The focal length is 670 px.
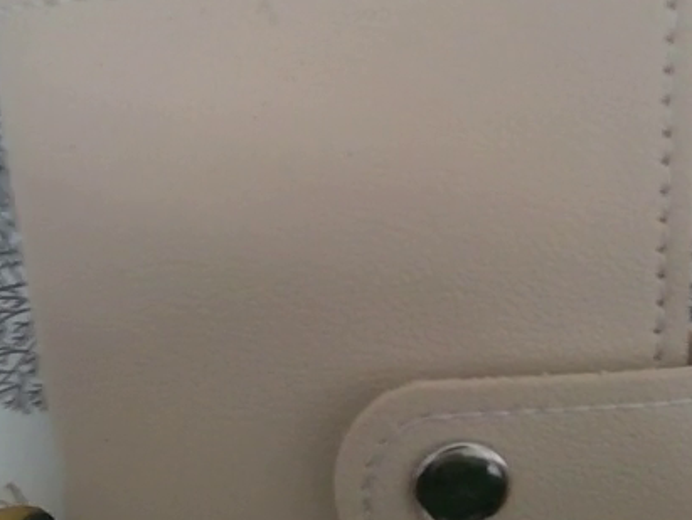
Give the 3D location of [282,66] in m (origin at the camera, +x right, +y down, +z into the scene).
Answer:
(-0.006, -0.019, 0.066)

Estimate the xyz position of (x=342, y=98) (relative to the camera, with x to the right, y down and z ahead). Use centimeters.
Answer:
(0.0, -1.6, 6.6)

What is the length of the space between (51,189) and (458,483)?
0.052m

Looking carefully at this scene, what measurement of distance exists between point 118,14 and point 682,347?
0.220 feet

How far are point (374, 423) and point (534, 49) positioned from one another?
4.0 cm

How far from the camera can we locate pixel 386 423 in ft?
0.210

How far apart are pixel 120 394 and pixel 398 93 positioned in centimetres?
4.4

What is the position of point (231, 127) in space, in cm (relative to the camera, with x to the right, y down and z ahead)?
(-1.1, -1.3, 6.7)

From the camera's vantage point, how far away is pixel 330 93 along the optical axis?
0.066 m

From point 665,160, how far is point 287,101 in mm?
39

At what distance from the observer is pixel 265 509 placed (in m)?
0.073

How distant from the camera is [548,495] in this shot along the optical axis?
2.60 inches

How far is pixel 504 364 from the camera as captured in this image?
0.223 feet

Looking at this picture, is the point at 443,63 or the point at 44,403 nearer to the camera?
the point at 443,63

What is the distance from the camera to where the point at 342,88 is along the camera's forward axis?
0.066 meters

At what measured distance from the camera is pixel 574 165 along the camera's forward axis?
66mm

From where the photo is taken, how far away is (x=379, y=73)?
66mm

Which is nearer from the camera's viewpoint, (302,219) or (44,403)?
(302,219)

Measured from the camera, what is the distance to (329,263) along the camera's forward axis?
2.67 inches
